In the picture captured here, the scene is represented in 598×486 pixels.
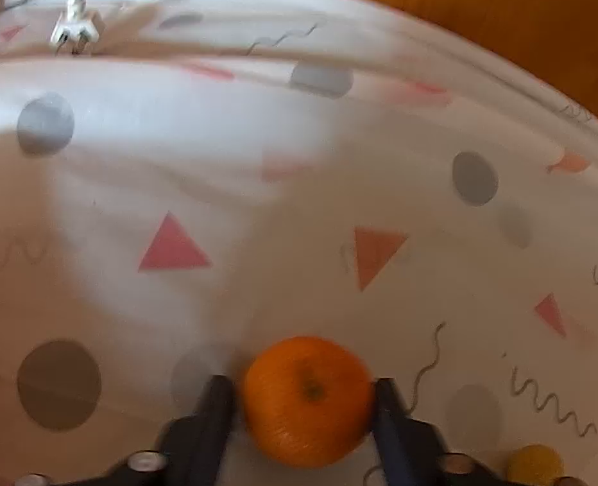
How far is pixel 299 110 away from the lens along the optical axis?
179 mm

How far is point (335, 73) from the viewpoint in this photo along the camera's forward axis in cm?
18.3

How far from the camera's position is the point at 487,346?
0.154 m

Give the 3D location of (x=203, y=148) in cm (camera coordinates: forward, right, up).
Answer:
(16.7, -4.2, 4.2)

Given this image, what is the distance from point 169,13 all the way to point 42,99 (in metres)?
0.135

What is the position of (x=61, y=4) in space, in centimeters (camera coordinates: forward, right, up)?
(22.9, -18.6, 19.6)

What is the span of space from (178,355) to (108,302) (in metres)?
0.031

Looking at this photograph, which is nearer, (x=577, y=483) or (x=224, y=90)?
(x=577, y=483)

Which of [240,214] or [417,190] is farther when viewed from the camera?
[417,190]

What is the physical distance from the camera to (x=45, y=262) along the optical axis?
12.4cm

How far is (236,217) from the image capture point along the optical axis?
15.6 centimetres

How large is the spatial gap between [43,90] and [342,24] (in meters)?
0.194

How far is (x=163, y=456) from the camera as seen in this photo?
7.3 cm

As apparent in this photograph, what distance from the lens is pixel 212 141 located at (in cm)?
16.9

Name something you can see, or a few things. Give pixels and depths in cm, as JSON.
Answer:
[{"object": "small yellow fruit", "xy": [534, 466], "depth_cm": 11.2}, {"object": "orange", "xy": [308, 402], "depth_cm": 9.7}]

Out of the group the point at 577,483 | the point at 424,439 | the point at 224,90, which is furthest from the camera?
the point at 224,90

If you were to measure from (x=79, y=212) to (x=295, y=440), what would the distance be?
0.116 meters

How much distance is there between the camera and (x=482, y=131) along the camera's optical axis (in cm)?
19.8
